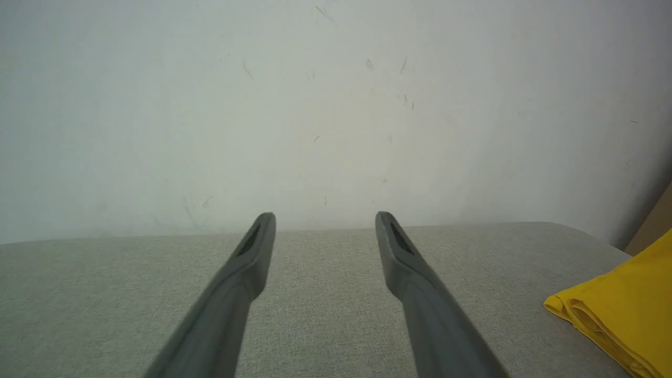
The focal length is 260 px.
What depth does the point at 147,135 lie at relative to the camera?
1.384ft

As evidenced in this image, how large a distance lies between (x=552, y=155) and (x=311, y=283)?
2.129 feet

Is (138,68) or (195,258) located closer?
(195,258)

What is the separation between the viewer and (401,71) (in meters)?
0.453

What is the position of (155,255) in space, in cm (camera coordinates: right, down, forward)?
(-22.4, 9.2, 32.2)

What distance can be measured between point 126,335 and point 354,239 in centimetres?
26.5

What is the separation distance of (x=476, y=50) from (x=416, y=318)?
537 mm

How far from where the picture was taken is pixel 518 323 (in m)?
0.248

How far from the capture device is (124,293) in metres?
0.257

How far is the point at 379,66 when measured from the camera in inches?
17.45

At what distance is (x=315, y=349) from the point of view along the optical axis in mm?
212

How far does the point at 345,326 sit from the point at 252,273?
19.3cm

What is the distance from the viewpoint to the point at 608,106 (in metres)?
0.569

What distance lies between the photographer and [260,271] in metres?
0.079

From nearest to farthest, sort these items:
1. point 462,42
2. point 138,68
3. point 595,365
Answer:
point 595,365 → point 138,68 → point 462,42

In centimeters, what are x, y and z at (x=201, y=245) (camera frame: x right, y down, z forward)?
(-17.6, 8.4, 34.6)

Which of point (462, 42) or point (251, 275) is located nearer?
point (251, 275)
